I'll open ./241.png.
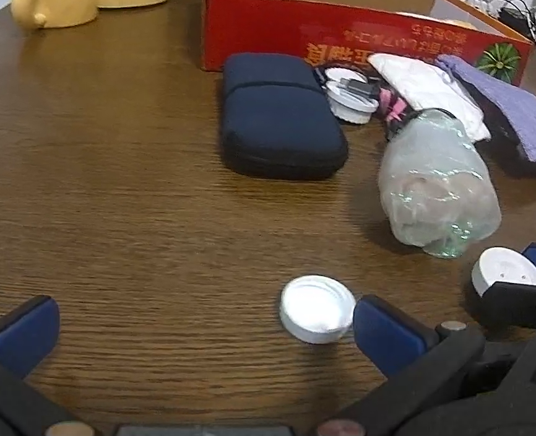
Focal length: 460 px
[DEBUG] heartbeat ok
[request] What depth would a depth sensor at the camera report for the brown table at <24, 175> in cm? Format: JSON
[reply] {"value_cm": 23.9}
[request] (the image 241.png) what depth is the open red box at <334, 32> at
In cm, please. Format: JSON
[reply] {"value_cm": 36.7}
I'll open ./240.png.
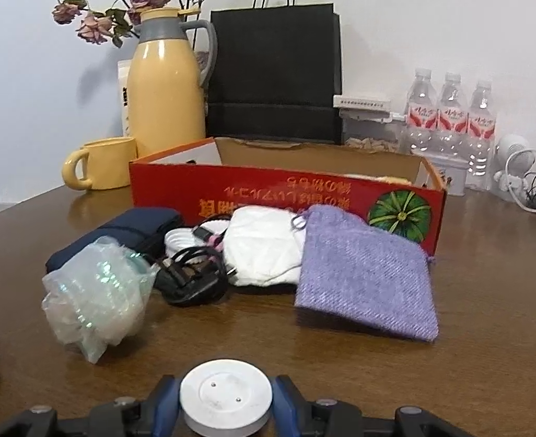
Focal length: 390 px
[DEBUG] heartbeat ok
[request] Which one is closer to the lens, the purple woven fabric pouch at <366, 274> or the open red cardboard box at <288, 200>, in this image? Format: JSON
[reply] {"value": "purple woven fabric pouch"}
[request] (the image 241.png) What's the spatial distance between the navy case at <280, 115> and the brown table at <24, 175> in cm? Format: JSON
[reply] {"value_cm": 15.4}
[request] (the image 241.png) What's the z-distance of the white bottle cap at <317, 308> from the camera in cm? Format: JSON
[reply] {"value_cm": 18.2}
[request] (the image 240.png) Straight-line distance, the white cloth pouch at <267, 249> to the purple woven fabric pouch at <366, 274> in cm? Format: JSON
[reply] {"value_cm": 7.9}
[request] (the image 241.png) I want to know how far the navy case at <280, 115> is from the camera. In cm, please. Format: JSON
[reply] {"value_cm": 26.8}
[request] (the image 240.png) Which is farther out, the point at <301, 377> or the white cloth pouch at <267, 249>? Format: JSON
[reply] {"value": "white cloth pouch at <267, 249>"}
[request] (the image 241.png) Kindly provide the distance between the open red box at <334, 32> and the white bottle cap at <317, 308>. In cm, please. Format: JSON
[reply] {"value_cm": 26.8}
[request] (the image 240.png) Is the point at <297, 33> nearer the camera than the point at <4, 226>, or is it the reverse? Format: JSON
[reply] {"value": "point at <4, 226>"}
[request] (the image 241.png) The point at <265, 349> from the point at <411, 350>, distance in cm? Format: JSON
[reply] {"value_cm": 8.0}
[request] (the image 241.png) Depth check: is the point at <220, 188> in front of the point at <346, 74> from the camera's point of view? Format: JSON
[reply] {"value": true}
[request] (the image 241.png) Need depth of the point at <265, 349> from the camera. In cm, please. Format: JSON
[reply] {"value_cm": 17.6}
